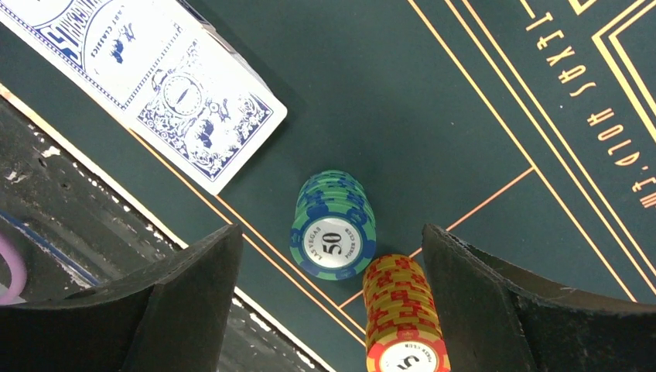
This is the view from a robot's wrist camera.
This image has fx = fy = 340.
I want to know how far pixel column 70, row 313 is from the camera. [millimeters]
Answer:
52 millimeters or so.
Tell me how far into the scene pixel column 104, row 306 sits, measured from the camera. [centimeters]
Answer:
Around 6.1 centimeters.
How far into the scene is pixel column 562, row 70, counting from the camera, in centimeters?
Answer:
17.0 centimeters.
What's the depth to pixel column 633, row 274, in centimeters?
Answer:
Approximately 21.0 centimeters.
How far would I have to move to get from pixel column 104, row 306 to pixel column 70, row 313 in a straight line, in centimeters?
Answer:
That's roughly 0.9 centimeters.
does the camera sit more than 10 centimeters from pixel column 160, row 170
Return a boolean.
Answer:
true
